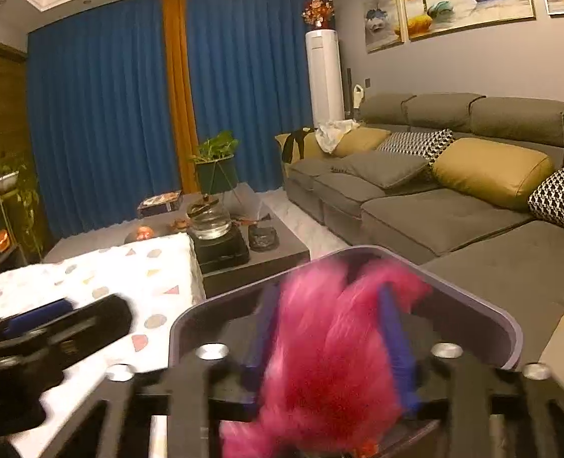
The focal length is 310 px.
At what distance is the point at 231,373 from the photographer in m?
0.077

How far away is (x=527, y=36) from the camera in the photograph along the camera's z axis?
1081 millimetres

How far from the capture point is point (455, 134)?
1658 mm

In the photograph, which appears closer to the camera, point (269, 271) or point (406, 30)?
point (269, 271)

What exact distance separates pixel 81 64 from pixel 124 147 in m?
1.111

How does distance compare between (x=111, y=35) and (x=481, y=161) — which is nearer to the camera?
(x=481, y=161)

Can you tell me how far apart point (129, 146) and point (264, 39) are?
1.855 m

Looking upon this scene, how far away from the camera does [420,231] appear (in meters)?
1.129

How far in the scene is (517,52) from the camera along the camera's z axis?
1.195 m

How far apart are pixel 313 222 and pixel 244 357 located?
2325 mm

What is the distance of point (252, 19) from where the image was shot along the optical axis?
2849 mm

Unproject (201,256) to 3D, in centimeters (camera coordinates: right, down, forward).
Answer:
(-26.5, 9.0, 99.6)

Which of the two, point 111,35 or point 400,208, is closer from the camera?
point 400,208

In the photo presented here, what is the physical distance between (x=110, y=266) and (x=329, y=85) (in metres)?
3.051

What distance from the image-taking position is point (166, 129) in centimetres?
299.6

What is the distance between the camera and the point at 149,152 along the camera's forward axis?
118.59 inches

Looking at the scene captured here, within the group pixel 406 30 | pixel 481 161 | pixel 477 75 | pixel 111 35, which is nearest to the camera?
pixel 481 161

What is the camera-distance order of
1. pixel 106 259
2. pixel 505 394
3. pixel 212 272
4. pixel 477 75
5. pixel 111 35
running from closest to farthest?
pixel 505 394 → pixel 106 259 → pixel 212 272 → pixel 477 75 → pixel 111 35

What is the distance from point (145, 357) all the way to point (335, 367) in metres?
0.271

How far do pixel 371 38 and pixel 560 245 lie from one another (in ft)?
8.722

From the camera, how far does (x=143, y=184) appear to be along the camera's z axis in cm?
308.2

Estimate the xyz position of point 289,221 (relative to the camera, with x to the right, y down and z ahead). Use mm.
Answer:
(57, -59, 2527)

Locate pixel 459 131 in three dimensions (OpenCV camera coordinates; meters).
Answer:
(1.095, -0.612, 1.647)
